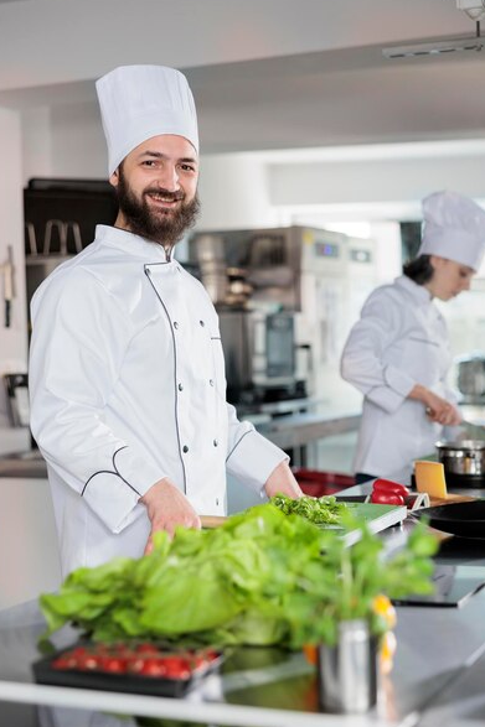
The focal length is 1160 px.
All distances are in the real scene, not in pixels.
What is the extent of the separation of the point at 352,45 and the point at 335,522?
244 cm

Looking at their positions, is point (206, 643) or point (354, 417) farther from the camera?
point (354, 417)

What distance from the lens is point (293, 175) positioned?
10.3 metres

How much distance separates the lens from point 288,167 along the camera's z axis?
10.3 metres

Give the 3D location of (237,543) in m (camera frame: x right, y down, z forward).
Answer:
(-0.01, 0.21, 1.36)

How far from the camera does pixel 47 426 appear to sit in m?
2.14

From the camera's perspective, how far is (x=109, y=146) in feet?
8.31

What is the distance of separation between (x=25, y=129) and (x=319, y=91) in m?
1.60

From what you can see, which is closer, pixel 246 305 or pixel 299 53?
pixel 299 53

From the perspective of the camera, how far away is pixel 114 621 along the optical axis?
1348 millimetres

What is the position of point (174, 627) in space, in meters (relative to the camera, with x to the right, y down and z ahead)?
(-0.08, 0.29, 1.28)

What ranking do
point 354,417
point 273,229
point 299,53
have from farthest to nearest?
point 273,229, point 354,417, point 299,53

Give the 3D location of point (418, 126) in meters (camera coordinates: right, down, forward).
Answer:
(0.99, -1.33, 6.53)

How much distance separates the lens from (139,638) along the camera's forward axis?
4.32 ft

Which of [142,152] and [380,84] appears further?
[380,84]

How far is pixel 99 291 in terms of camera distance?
7.69 feet

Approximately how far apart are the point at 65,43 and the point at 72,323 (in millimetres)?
2568

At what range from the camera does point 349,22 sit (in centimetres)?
402

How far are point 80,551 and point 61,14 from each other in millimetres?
2793

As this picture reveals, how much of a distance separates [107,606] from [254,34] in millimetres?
3207

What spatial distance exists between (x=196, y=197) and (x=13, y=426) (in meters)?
2.69

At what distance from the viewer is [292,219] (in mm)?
11006

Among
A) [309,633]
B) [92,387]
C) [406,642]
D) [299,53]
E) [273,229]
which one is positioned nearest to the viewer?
[309,633]
